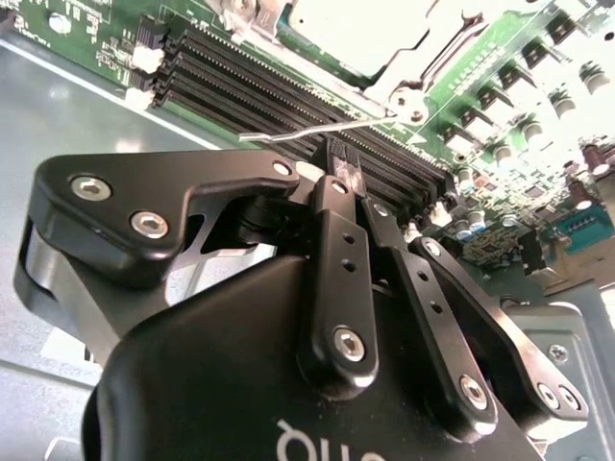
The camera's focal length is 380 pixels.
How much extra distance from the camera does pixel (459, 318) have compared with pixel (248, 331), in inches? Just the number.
1.7

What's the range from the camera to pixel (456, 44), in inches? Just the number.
5.3

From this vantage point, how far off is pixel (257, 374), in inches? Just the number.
2.5

